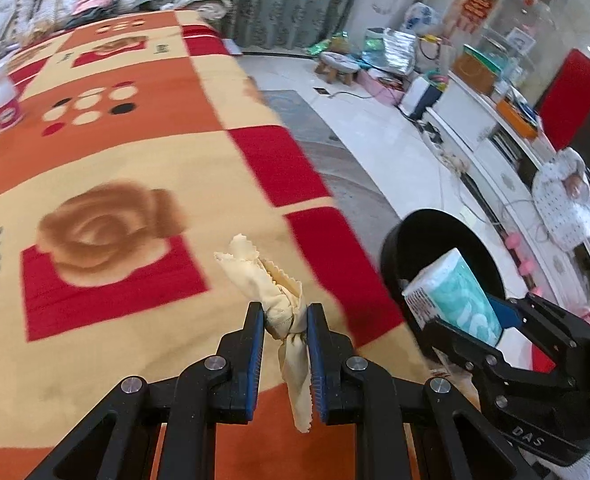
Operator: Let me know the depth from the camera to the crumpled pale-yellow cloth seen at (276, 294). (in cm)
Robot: About 11.1 cm
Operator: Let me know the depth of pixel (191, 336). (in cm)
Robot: About 16.8 cm
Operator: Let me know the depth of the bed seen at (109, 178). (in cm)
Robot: About 21.6 cm
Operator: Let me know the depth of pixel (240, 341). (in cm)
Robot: About 9.0 cm
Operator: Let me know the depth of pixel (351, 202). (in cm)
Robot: About 99.5 cm
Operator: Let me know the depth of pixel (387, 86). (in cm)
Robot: About 157.8 cm
